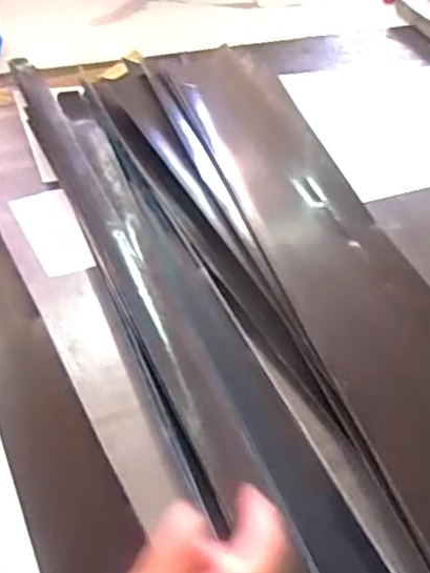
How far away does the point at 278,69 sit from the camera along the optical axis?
1536mm

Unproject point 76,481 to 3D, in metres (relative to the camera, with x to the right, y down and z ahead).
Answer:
(-0.121, 0.170, 0.577)

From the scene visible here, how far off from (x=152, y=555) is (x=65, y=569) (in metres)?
0.263

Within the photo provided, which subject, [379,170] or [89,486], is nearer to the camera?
[89,486]

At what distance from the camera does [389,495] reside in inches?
25.17

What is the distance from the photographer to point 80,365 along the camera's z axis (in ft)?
2.347

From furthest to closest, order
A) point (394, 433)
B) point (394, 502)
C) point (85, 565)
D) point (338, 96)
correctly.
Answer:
point (338, 96)
point (394, 433)
point (394, 502)
point (85, 565)

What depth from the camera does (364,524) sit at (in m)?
0.601

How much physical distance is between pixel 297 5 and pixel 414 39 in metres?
0.257

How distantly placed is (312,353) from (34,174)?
45.9 centimetres

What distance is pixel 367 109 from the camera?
58.13 inches

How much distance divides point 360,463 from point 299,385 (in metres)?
0.098

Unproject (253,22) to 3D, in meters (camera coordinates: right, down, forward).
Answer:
(0.083, -0.563, 1.485)

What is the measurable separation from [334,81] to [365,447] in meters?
1.028

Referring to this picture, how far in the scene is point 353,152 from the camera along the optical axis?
5.014 ft

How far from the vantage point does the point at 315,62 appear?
1.486 m

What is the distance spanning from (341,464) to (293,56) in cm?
106.4

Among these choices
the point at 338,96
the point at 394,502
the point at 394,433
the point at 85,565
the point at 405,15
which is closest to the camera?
the point at 85,565

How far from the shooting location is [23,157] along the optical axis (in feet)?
3.051

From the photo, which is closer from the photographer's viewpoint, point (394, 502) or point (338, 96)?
point (394, 502)

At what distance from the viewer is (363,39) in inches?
55.48

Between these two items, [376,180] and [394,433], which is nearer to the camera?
[394,433]

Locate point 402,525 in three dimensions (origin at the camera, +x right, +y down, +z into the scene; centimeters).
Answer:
(17.5, 22.3, 62.1)
